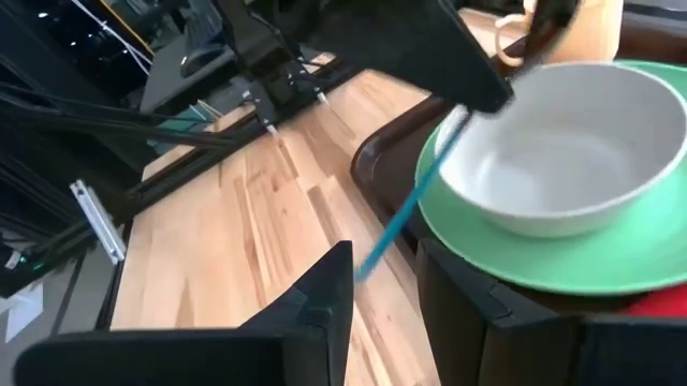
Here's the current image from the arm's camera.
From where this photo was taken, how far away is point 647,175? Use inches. 9.8
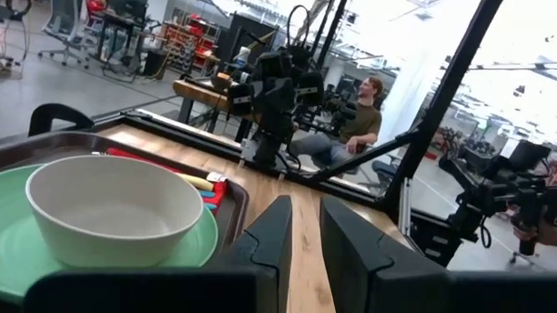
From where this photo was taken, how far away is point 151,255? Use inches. 11.1
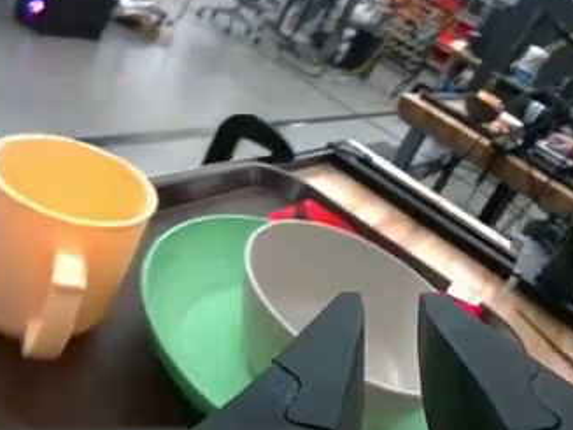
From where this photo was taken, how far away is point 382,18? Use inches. 197.5
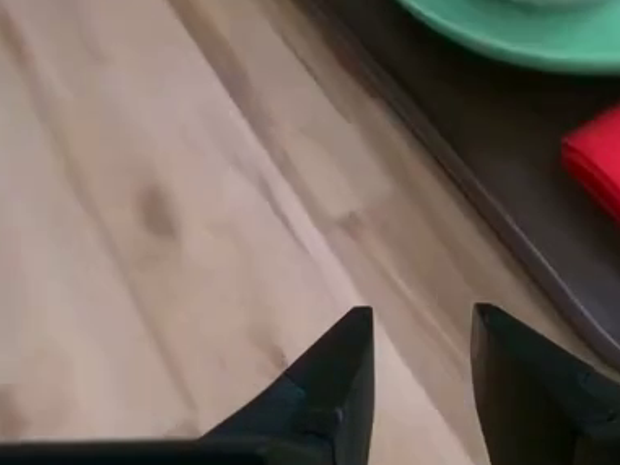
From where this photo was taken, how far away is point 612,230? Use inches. 9.1
